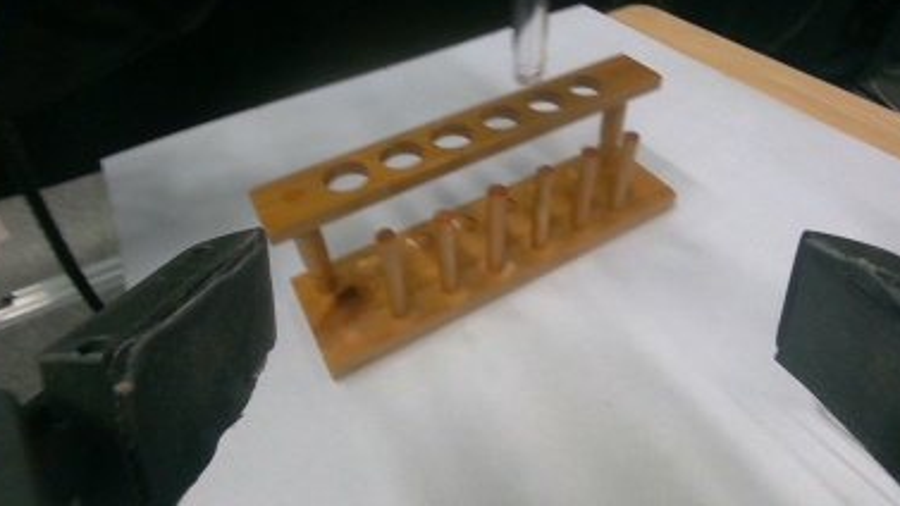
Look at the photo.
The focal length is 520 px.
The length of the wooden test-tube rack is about 22.8 cm.
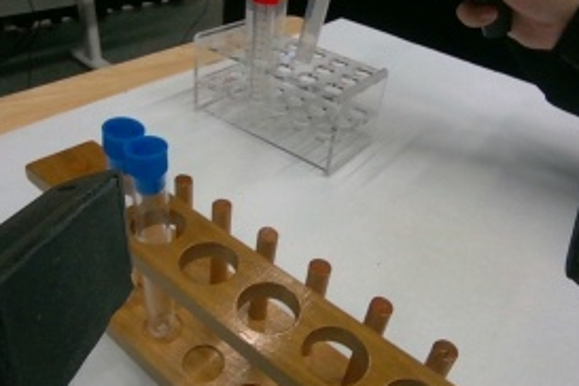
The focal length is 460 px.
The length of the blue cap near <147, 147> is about 2.2 cm.
